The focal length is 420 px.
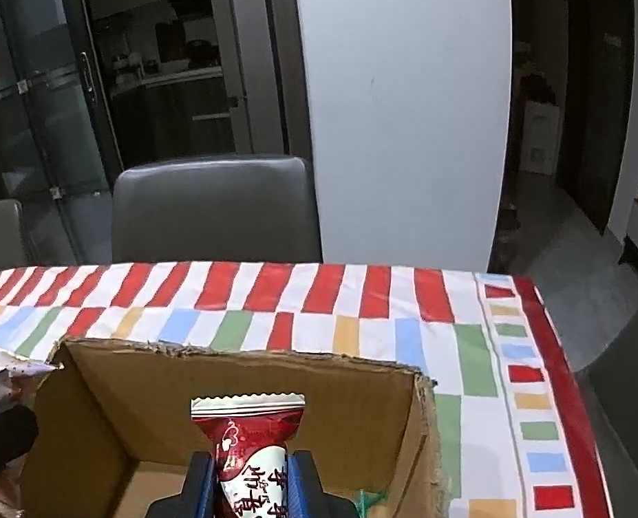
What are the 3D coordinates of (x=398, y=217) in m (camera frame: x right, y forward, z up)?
(0.260, 1.369, 0.141)

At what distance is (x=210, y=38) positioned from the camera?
10.380 feet

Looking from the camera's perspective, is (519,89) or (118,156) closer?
(118,156)

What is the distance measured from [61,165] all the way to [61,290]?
4.084ft

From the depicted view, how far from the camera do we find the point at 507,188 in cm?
282.8

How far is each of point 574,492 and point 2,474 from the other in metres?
0.404

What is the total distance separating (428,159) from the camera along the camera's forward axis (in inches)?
49.35

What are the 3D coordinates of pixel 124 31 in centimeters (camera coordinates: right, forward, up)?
(-158.3, 313.2, 213.5)

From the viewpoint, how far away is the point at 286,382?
231mm

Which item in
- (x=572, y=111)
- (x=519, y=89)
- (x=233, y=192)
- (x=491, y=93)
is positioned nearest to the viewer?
(x=233, y=192)

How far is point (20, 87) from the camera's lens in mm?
1301

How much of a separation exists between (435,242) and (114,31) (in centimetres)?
333.6

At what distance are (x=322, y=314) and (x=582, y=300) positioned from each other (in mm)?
1773

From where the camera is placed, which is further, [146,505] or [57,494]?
[146,505]

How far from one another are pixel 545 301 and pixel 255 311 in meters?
1.659

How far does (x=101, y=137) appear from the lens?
1.402 metres

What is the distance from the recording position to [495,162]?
4.011 ft

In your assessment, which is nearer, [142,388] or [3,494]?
[3,494]

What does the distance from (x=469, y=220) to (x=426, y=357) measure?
1015 millimetres

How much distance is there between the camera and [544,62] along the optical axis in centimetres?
282.5

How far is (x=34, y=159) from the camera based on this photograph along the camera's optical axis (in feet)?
4.926

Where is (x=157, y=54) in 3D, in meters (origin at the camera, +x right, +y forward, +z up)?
(-1.311, 3.272, 1.884)

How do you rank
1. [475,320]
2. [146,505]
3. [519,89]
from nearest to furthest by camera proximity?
[146,505], [475,320], [519,89]
